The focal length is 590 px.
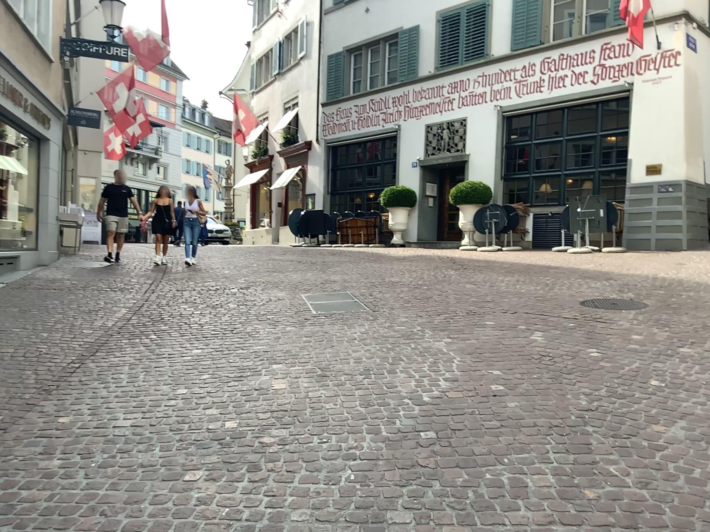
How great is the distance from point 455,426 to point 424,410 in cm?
31

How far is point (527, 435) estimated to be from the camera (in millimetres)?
3340

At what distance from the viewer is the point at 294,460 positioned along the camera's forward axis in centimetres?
309

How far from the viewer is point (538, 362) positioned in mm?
4703

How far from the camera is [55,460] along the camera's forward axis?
315cm

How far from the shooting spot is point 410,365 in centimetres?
470

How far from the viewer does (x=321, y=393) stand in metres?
4.08

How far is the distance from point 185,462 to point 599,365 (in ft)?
10.4

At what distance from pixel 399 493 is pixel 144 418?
5.89 feet

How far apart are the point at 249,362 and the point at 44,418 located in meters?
1.58

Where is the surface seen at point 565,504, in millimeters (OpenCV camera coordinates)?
(963, 1060, 2629)

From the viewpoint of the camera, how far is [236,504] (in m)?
2.66

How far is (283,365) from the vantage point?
4750mm

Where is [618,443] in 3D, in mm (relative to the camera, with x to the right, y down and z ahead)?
(1462, 962, 3209)

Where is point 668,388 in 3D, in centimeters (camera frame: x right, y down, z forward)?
(219, 84, 406)

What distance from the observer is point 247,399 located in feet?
13.1

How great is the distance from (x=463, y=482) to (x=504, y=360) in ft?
6.89
